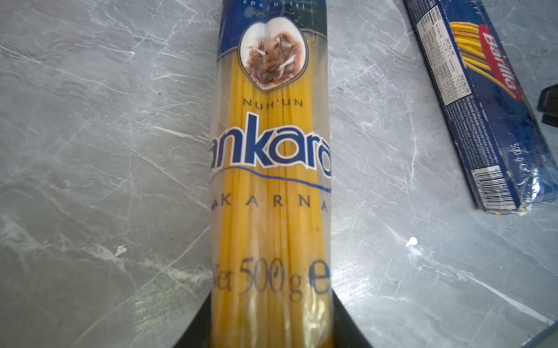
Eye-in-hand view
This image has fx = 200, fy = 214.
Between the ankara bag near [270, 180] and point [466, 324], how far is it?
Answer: approx. 25.1 cm
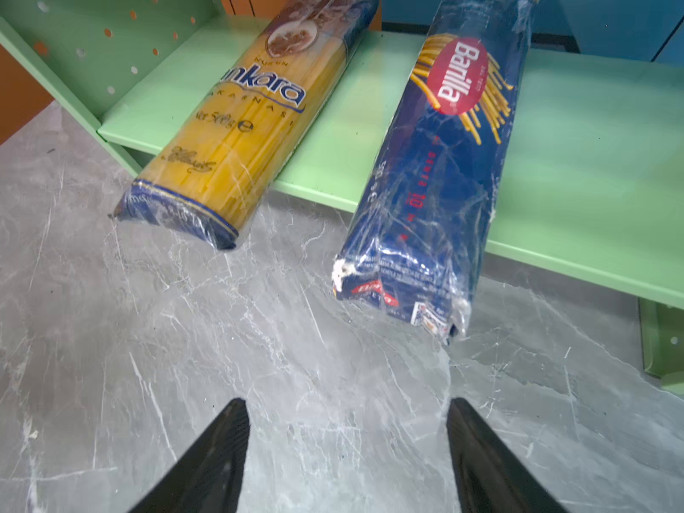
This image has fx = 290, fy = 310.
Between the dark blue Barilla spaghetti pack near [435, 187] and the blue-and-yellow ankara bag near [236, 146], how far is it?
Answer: approx. 12.1 cm
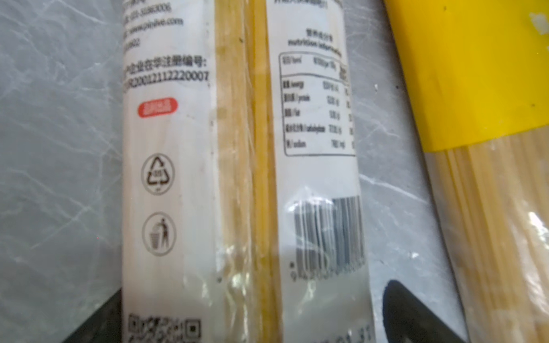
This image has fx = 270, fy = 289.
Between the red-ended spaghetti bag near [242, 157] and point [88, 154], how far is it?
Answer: approx. 6.5 cm
